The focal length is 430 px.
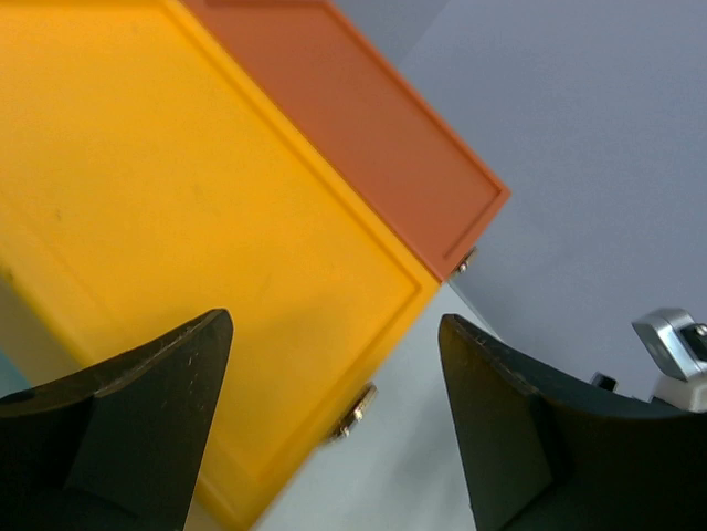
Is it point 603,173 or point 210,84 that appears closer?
point 210,84

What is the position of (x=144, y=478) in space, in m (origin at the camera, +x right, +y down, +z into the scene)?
(-0.043, 0.043, 0.090)

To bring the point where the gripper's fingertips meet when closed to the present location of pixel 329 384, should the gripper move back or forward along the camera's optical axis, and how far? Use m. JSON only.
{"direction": "forward", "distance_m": 0.033}

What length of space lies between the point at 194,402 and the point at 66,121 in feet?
0.475

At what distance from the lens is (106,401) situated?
0.250 ft

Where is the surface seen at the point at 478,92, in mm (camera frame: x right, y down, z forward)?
(177, -244, 582)

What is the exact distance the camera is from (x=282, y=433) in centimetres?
16.0

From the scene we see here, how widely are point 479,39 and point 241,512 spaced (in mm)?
599

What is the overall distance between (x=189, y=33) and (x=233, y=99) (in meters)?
0.048

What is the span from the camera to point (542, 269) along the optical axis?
2.099ft

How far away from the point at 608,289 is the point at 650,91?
25.8 centimetres

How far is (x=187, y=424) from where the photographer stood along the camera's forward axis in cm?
11.3

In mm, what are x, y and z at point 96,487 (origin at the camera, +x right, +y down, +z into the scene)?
(-43, 37, 73)

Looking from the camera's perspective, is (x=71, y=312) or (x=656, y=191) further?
(x=656, y=191)

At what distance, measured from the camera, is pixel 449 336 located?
0.137 m

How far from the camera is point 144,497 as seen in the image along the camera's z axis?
0.296 feet

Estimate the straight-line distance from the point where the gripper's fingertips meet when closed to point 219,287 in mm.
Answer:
60

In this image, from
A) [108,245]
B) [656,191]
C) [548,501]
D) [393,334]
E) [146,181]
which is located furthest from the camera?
[656,191]

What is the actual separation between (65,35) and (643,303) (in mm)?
681

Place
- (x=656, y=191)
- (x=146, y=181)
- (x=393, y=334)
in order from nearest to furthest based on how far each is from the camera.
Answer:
(x=146, y=181)
(x=393, y=334)
(x=656, y=191)

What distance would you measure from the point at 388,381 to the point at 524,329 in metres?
0.308

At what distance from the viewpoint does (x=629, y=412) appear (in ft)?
0.214

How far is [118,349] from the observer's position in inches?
5.73

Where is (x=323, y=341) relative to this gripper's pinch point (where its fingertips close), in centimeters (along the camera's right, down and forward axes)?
(-0.6, 1.4, 4.4)

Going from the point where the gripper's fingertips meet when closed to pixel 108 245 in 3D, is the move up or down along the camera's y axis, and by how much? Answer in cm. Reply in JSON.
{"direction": "up", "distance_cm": 2.8}

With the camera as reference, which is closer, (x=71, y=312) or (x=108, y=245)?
(x=71, y=312)

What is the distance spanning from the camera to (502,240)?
65.4 cm
